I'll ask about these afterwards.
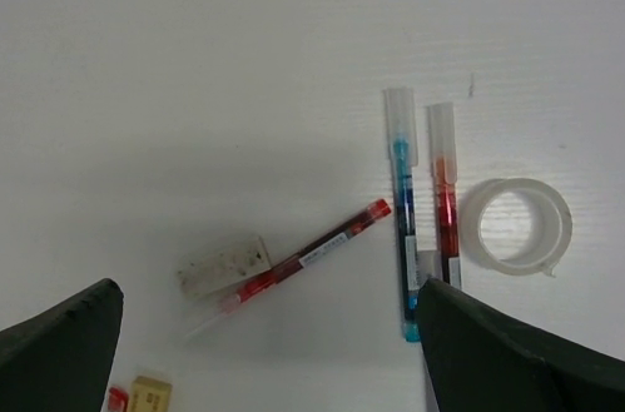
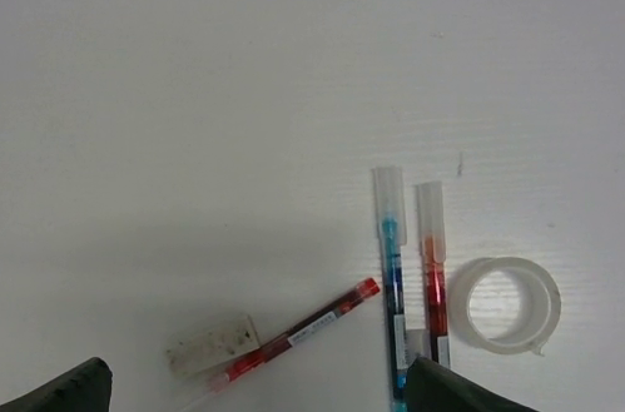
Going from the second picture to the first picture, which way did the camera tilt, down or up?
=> Down
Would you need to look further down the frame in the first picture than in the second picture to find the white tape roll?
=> No
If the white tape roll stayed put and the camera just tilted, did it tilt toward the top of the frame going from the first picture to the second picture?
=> Yes
